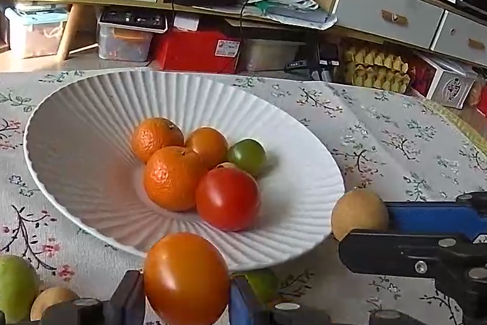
[request] From the camera's view, compared with the orange tomato seen at (187, 278), is the green fruit seen at (13, 281) right or left?
[reply] Left.
[request] Is the orange tomato seen at (187, 278) under 1.9 inches across?
[reply] Yes.
[request] To get the orange tomato seen at (187, 278) over to the white plate seen at (81, 159), would it have to go right or left in the image?
[reply] Left.
[request] In camera depth, does carrying the orange tomato seen at (187, 278) to the white plate seen at (81, 159) take it farther from the lens or closer to the lens?
[reply] Farther.
[request] As seen in the frame, should the white plate seen at (81, 159) be carried up or down to reach the green fruit seen at (13, 281)?
[reply] Down.
[request] Is the green fruit seen at (13, 281) farther from the camera or closer to it than the orange tomato seen at (187, 278)?
[reply] Farther.
[request] To head to the orange tomato seen at (187, 278), should the white plate seen at (81, 159) move down or up in the image?
[reply] Down.
